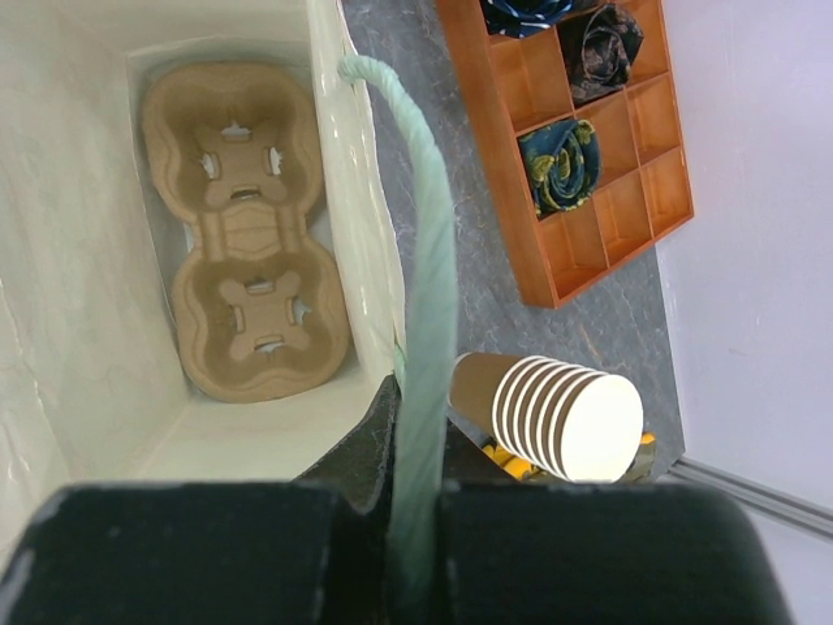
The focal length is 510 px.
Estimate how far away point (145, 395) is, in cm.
29.5
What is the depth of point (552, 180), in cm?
48.0
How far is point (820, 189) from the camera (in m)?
0.512
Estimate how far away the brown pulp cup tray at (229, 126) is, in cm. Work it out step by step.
True span ≈ 22.1 cm
Opposite edges: (219, 63), (273, 397)
Span in pixels = sqrt((273 - 219)^2 + (397 - 63)^2) = 338 px
Distance from the camera = focal length * true span / span in pixels = 510 * 22.1 / 338 = 33.3 cm
